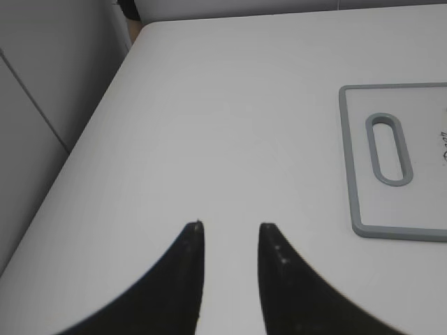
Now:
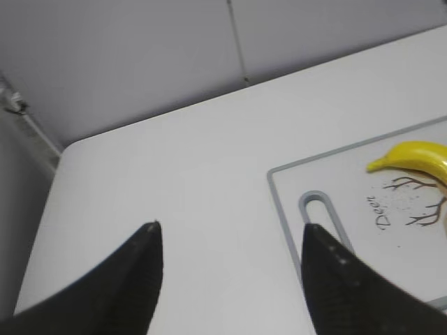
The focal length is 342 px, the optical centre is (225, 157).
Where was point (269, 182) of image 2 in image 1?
[341, 97]
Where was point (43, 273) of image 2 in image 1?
[106, 122]
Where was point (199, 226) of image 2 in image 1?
[258, 119]
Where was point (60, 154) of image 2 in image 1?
[138, 32]
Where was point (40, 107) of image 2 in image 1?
out of view
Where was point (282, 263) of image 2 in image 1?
[333, 167]
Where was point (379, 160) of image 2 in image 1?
out of view
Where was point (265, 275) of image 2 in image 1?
[313, 172]
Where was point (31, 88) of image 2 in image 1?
out of view
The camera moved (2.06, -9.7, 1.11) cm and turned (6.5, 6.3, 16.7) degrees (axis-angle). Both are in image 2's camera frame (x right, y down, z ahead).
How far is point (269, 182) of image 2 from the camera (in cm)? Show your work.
Same point in image 1: (341, 97)
Lens distortion: small
Corrected for the turn = (341, 97) rotated by (-6.5, -6.3, -16.7) degrees = (284, 113)
Parallax in y = 113 - 182 = -69 px
Pixels from centre = 113 - 157 = -44 px
Depth = (focal length × move down - pixels from centre × move ahead) / parallax = (342 × (-9.7) - (-44) × 1.11) / (-69) = (-3317.4 - (-48.84)) / (-69) = -3268.56 / (-69) = 47.4 cm
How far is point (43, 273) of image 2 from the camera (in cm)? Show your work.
Same point in image 1: (106, 122)
Lens distortion: small
Corrected for the turn = (106, 122) rotated by (-6.5, -6.3, -16.7) degrees = (63, 203)
Parallax in y = 203 - 273 = -70 px
Pixels from centre = 203 - 157 = 46 px
Depth = (focal length × move down - pixels from centre × move ahead) / parallax = (342 × (-9.7) - 46 × 1.11) / (-70) = (-3317.4 - 51.06) / (-70) = -3368.46 / (-70) = 48.1 cm
